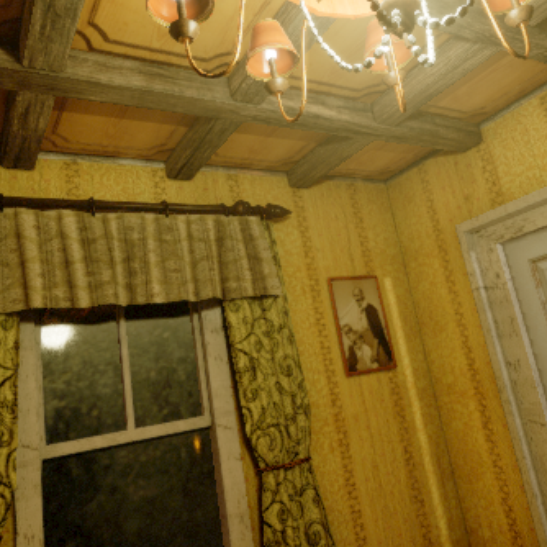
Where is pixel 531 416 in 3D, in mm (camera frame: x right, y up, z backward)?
(1478, -810, -3037)

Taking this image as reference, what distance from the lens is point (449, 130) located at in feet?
10.1

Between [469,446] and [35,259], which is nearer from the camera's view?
[35,259]

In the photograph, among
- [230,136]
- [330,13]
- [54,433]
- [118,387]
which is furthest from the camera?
[230,136]

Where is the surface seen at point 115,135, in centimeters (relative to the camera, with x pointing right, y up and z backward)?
(-81, 72, -267)

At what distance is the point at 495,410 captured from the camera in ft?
10.6

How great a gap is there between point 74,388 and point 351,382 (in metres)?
1.63

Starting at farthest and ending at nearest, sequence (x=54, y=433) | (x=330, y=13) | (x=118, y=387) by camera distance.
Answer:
1. (x=118, y=387)
2. (x=54, y=433)
3. (x=330, y=13)

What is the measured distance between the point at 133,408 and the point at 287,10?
2.00 m

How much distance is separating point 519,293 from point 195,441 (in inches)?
80.5

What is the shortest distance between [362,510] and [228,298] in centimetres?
147

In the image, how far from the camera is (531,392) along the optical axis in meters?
3.03

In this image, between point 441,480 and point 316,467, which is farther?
point 441,480

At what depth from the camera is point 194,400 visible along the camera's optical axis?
9.46 ft

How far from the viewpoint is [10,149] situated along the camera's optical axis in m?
2.44

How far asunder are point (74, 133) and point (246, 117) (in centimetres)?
88

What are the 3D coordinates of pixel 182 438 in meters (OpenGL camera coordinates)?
(-0.47, -0.85, -2.80)

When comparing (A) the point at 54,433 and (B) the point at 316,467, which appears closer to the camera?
(A) the point at 54,433

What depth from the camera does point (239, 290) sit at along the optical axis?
9.50ft

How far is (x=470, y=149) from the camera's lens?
329cm

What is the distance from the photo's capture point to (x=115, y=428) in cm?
265

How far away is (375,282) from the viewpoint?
363cm

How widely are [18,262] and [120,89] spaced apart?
2.98 ft
